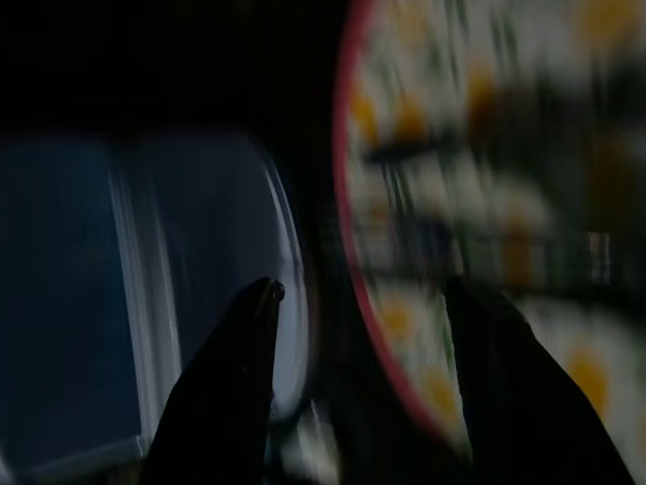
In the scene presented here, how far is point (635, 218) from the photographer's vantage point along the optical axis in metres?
0.116

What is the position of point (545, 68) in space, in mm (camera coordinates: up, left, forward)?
(46, -59, 126)

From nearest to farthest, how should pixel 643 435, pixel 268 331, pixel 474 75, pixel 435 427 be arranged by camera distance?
pixel 268 331
pixel 643 435
pixel 474 75
pixel 435 427

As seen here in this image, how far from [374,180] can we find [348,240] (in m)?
0.042

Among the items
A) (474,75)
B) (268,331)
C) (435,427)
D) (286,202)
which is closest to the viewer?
(268,331)

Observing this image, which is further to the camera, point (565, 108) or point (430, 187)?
point (430, 187)

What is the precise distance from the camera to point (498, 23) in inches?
5.30

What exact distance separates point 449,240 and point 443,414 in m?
0.069

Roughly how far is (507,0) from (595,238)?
0.068m

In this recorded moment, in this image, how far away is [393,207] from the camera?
7.78 inches

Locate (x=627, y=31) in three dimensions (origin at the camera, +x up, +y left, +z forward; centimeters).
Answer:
(4.7, -6.8, 10.6)

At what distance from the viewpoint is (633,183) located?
11.5cm

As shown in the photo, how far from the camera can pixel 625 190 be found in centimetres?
11.7

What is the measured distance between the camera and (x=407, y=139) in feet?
0.594

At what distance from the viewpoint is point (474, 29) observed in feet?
0.466

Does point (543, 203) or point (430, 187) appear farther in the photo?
point (430, 187)

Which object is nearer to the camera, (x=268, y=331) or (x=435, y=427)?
(x=268, y=331)

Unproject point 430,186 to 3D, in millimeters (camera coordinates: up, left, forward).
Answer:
(20, -39, 175)

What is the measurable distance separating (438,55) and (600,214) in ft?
0.236

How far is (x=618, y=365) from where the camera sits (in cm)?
12.3

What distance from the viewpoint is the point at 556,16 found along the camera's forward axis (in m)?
0.119

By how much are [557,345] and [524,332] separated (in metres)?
0.065
